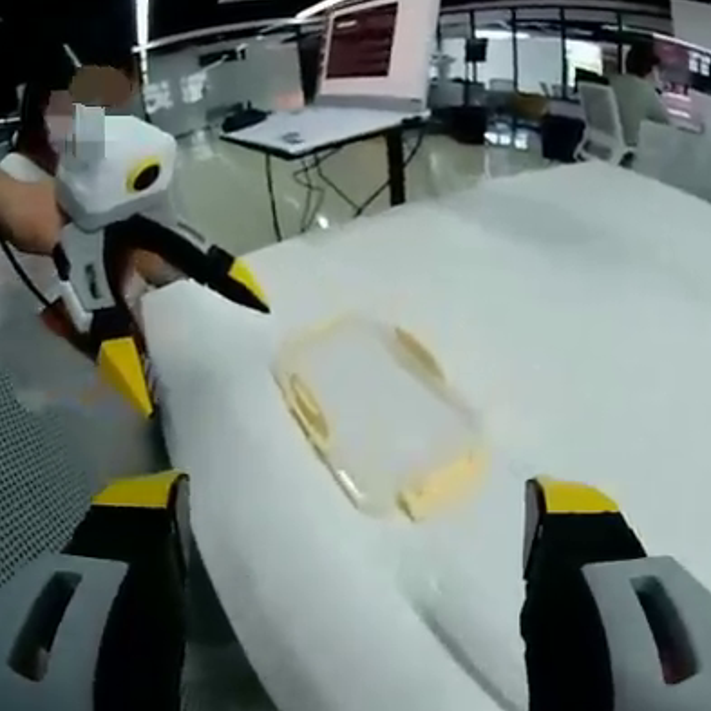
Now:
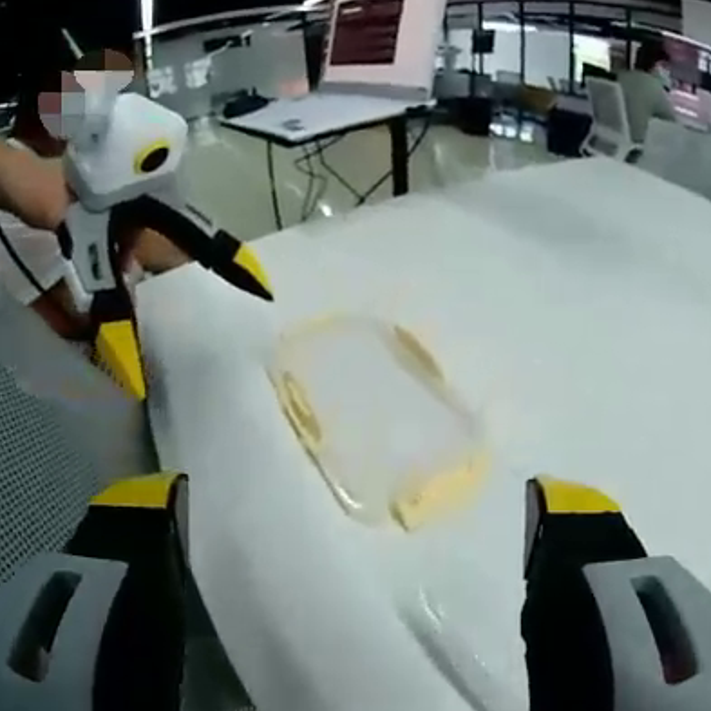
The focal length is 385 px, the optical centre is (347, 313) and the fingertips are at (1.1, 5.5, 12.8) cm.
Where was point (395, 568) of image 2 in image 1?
[404, 558]
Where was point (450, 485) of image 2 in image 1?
[451, 479]
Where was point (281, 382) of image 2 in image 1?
[288, 384]
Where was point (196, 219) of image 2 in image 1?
[189, 236]
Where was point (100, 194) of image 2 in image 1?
[93, 214]
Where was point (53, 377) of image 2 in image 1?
[63, 385]
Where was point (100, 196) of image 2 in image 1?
[94, 216]
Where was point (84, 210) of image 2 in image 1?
[78, 230]
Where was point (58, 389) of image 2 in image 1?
[70, 395]
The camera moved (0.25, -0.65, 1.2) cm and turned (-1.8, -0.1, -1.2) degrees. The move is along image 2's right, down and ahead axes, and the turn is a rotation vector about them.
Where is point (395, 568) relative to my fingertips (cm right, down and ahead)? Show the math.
Match in image 1: (404, 558)
Lens distortion: too large to triangulate
Depth ≈ 17.8 cm
Right of the camera ≈ 2.6 cm
Down from the camera ≈ 14.1 cm
From the fingertips = (right, down, depth) - fingertips = (2.6, 14.1, 17.8) - (1.1, 5.5, 12.8) = (1.5, 8.6, 5.0) cm
Between the fingers? no
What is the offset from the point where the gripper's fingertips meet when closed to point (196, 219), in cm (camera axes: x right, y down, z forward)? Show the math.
Match in image 1: (189, 236)
Lens distortion: small
Without the rotation = (189, 236) rotated by (1.8, 0.1, 1.2) degrees = (190, 220)
Disparity in x = 190 - 196 = -6 px, too small to triangulate
Depth ≈ 26.8 cm
Right of the camera ≈ -11.4 cm
Down from the camera ≈ -7.1 cm
From the fingertips = (right, down, depth) - fingertips = (-11.4, -7.1, 26.8) - (1.1, 5.5, 12.8) = (-12.5, -12.6, 14.0) cm
Between the fingers? no
